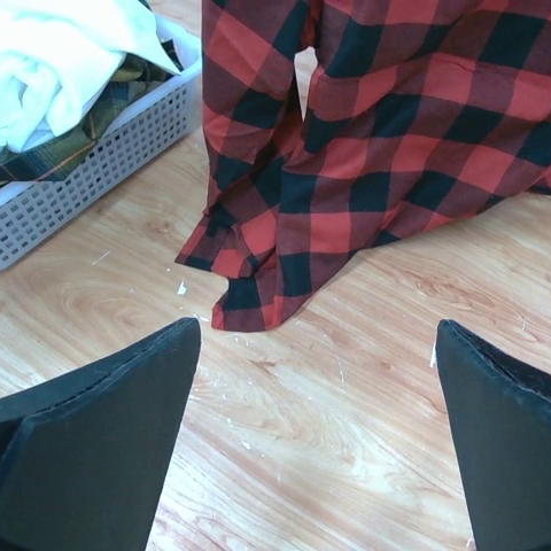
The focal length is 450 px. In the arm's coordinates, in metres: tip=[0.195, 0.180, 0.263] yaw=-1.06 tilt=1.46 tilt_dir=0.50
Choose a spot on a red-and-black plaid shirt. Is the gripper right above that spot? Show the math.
Red-and-black plaid shirt: pixel (451, 108)
Where the gripper would land: (305, 473)
Error right in the image ≈ 0.114 m
Error up in the image ≈ 0.265 m
Image right, in the arm's axes = (cos(yaw), sin(yaw)) = (cos(-1.06), sin(-1.06)) = (0.489, -0.872)
Image up, in the arm's axes = (-sin(yaw), cos(yaw)) = (0.872, 0.489)
Move = error right × image right + error up × image up = 0.114 × (0.489, -0.872) + 0.265 × (0.872, 0.489) = (0.287, 0.030) m
Target = tip + move = (0.195, 0.180) + (0.287, 0.030) = (0.482, 0.210) m
Length of the move = √(0.287² + 0.030²) = 0.289 m
Lined up (within 0.02 m)? 0.289 ≥ 0.02, so no
